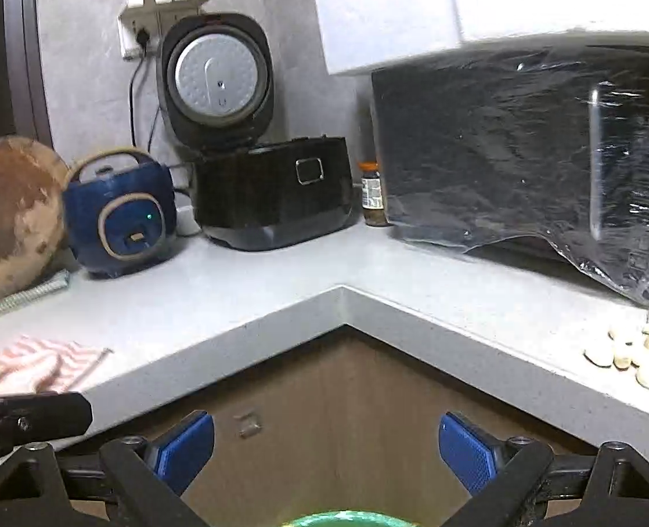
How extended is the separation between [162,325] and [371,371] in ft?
0.877

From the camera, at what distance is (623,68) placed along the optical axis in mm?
300

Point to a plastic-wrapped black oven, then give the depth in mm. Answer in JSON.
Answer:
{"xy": [552, 166], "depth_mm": 400}

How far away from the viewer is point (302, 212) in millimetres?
712

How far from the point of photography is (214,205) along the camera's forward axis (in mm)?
745

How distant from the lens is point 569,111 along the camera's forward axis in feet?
1.174

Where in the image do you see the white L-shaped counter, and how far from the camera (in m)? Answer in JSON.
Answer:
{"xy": [262, 294], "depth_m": 0.538}

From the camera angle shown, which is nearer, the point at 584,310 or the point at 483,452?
the point at 483,452

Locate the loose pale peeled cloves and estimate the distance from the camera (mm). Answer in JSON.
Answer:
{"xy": [639, 358], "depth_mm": 277}

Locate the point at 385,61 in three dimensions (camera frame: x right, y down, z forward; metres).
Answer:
(0.079, -0.269, 0.524)

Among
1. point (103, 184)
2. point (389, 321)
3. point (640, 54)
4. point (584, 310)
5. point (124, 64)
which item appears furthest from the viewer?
point (124, 64)

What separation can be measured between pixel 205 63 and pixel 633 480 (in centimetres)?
96.4

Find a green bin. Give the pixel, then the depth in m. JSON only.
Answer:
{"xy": [349, 523], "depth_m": 0.556}

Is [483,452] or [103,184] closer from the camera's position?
[483,452]

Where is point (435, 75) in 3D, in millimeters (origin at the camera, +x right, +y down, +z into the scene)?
(135, -236, 488)

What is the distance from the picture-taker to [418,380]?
0.466m

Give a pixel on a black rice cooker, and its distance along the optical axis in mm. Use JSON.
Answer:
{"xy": [273, 195], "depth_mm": 686}

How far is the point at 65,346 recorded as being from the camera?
452 mm

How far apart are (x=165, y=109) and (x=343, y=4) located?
1.522 ft

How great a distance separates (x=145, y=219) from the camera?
0.694m

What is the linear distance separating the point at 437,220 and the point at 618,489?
52.7 cm

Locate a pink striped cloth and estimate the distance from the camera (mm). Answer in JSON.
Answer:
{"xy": [29, 367], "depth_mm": 391}

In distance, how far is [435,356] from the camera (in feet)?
1.372
